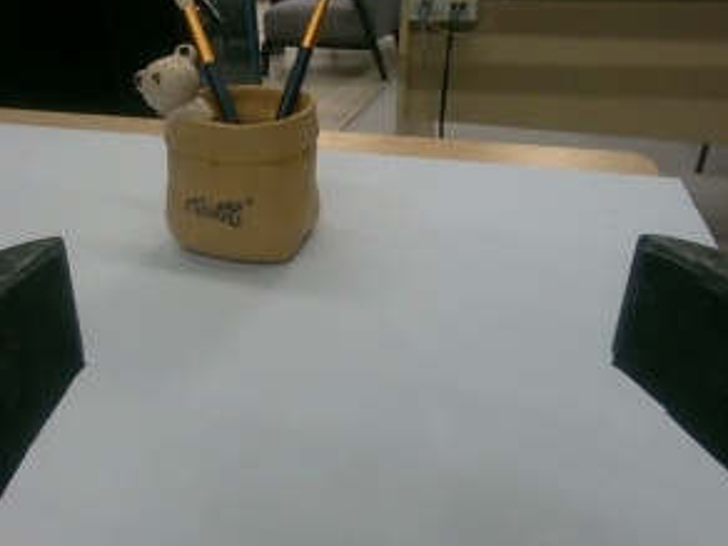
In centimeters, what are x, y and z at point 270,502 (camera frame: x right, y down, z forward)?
(-3.0, 7.2, 16.8)

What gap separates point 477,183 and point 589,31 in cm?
119.6

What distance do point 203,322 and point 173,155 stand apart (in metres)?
0.088

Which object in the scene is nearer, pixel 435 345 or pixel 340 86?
pixel 435 345

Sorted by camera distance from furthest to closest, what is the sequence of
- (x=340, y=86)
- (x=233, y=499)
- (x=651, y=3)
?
(x=340, y=86) > (x=651, y=3) > (x=233, y=499)

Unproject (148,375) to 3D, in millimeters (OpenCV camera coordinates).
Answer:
(-89, 42, 215)

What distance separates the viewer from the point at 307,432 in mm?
192

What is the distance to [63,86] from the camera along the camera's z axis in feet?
4.499

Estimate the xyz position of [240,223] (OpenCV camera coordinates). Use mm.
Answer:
(-63, -25, 269)

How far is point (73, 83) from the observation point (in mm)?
1358

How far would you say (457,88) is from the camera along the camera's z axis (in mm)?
1498

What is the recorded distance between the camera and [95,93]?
1.361 m

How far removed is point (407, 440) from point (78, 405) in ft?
0.414

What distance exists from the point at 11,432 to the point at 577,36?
1.535 m

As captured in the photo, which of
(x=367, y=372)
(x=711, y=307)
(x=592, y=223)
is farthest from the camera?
(x=592, y=223)

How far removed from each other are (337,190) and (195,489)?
0.235 meters

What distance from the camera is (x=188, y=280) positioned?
0.897 feet

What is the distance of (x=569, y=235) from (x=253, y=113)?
189 millimetres

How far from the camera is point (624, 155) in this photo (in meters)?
0.471

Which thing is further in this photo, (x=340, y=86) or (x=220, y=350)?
(x=340, y=86)

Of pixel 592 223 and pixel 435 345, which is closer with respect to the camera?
pixel 435 345

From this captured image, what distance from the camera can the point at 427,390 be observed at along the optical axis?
0.689 feet

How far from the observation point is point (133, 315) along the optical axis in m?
0.247
